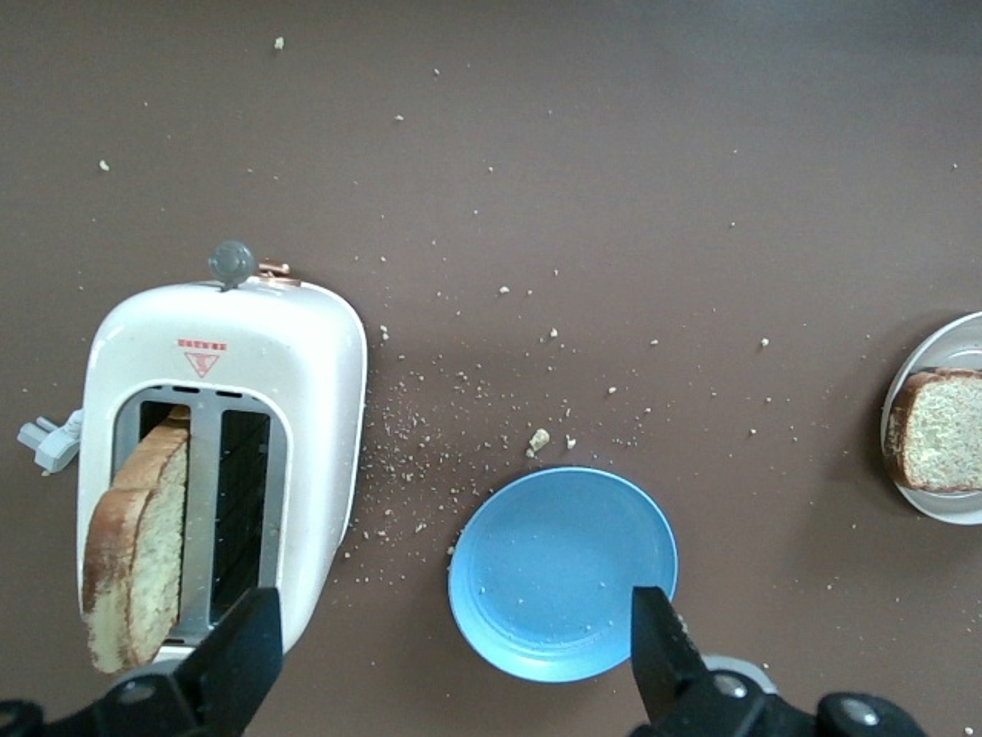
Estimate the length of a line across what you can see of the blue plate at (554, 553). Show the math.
Actual size ≈ 19.6 cm
Opposite edges: (494, 663), (627, 481)
Size in the image = √((627 - 494)² + (663 - 481)²) = 225 px
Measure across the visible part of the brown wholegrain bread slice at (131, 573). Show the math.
Actual size ≈ 10.3 cm
Opposite edges: (125, 668), (140, 443)
Size in the image = √((140 - 125)² + (668 - 443)²) = 225 px
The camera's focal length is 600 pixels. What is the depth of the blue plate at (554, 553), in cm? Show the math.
Distance = focal length × actual size / size in the image = 600 × 19.6 / 225 = 52.3 cm
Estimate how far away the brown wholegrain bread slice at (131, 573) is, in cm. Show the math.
Distance = focal length × actual size / size in the image = 600 × 10.3 / 225 = 27.5 cm
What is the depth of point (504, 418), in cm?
49.7
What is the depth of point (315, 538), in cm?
33.7
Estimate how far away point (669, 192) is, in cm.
48.0
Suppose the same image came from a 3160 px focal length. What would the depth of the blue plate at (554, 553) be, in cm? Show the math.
Distance = focal length × actual size / size in the image = 3160 × 19.6 / 225 = 275.3 cm
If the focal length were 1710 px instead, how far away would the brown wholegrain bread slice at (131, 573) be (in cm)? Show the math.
Distance = focal length × actual size / size in the image = 1710 × 10.3 / 225 = 78.3 cm
